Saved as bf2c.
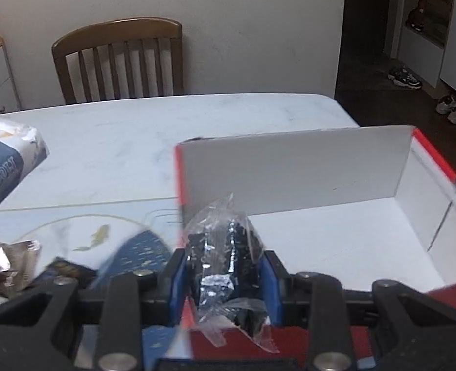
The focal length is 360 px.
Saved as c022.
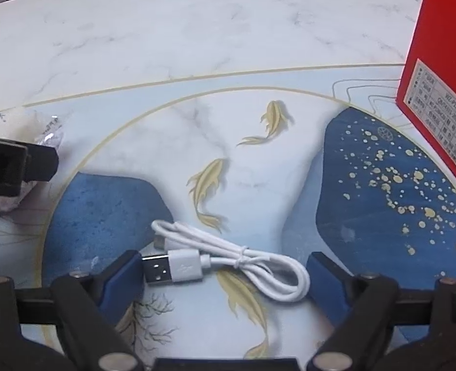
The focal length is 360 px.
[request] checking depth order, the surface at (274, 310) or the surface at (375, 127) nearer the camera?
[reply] The surface at (274, 310) is nearer the lens.
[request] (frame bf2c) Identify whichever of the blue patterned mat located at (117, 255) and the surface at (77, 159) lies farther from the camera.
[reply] The surface at (77, 159) is further away.
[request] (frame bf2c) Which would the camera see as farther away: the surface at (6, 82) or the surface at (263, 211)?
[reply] The surface at (6, 82) sits farther back.
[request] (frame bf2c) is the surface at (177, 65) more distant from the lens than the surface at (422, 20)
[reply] no
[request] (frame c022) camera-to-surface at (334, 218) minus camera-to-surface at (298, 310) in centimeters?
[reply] 3.2 centimetres more distance.
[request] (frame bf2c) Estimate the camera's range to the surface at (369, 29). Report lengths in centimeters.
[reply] I'd say 274.2 centimetres.
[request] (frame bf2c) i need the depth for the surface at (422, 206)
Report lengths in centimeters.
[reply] 37.9 centimetres or so.
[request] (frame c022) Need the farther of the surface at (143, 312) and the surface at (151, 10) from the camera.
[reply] The surface at (151, 10) is more distant.
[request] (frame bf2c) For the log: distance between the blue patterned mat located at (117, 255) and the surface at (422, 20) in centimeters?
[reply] It's about 284.1 centimetres.
